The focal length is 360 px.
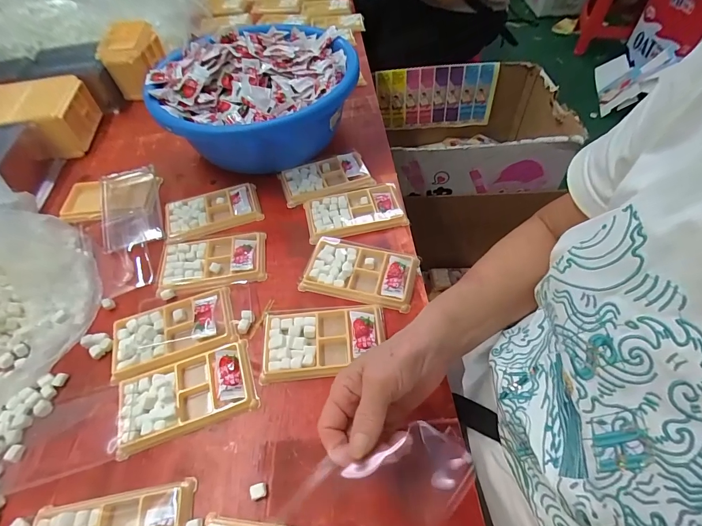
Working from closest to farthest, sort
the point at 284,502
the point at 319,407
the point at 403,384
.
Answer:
the point at 403,384
the point at 284,502
the point at 319,407

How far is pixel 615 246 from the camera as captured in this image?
0.208 m

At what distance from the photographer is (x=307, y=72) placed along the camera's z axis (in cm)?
56.7

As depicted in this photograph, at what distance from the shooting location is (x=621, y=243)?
0.672 feet

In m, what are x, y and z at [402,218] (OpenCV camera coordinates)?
(0.072, -0.062, 0.500)

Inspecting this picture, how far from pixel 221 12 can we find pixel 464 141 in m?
0.797

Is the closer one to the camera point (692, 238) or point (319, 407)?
point (692, 238)

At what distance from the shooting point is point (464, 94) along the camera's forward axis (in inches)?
40.32

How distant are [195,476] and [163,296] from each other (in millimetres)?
212

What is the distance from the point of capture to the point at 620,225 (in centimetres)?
20.8

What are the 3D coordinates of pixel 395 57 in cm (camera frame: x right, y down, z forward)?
(14.9, -68.7, 119.2)

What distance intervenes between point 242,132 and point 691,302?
0.463m

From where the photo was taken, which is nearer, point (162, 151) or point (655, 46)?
point (162, 151)

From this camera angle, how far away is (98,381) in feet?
1.285

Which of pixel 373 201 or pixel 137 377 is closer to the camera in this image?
pixel 137 377

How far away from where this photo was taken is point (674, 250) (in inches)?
7.08

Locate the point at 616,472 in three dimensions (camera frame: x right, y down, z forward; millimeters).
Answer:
(137, 109, 185)

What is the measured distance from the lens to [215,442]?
0.351 m

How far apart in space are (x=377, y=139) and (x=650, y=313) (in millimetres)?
514

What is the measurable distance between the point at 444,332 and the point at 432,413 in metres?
0.112

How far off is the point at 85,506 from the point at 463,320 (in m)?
0.371

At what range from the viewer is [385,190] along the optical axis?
1.752 ft

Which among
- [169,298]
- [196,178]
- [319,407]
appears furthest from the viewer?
[196,178]
